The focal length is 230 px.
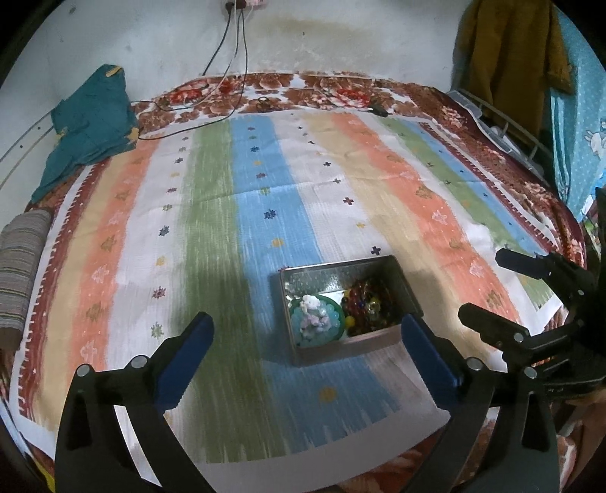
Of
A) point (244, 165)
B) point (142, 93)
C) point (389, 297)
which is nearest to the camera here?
point (389, 297)

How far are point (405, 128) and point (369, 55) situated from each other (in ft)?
1.586

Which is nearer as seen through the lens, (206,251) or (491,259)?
(206,251)

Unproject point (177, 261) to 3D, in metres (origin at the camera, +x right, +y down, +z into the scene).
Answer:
(-0.189, 0.016, 0.303)

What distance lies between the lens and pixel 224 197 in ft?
1.303

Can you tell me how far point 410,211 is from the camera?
412 millimetres

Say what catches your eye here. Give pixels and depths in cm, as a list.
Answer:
- striped bedspread (212, 213): 36.8 cm

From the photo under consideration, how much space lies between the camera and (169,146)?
503mm

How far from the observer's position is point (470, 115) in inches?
32.41

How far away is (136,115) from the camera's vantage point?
0.596 metres

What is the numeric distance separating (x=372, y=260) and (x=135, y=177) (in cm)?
53.7

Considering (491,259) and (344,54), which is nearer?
(491,259)

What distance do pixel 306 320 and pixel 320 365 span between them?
0.057 metres

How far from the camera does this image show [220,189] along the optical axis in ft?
1.345

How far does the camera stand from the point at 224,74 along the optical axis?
725 mm

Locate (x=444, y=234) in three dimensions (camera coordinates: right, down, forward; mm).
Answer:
(260, -30, 387)

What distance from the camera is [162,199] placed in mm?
379

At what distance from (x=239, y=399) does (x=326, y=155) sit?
492 mm
